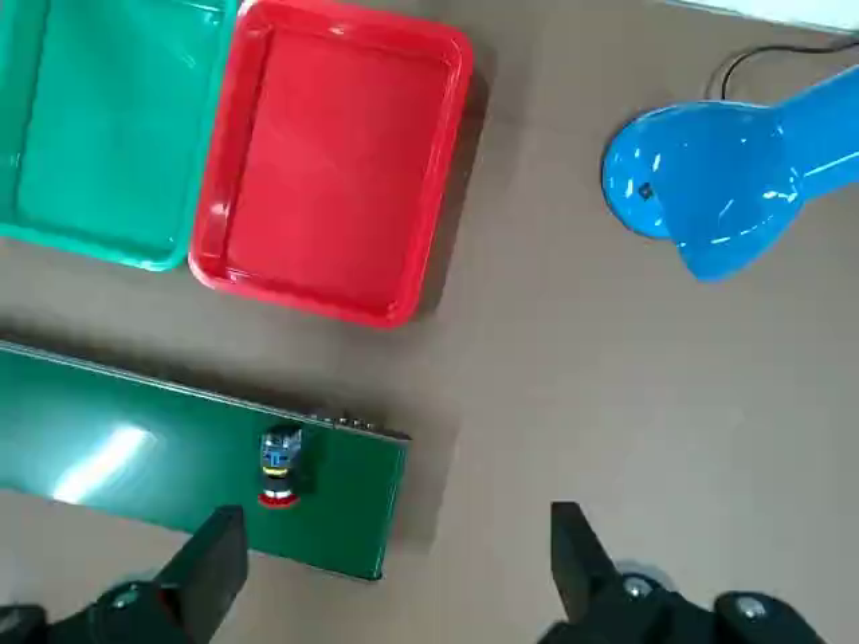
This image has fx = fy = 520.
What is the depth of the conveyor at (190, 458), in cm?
57.6
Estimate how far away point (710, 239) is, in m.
0.281
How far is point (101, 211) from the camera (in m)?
0.611
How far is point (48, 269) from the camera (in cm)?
61.9
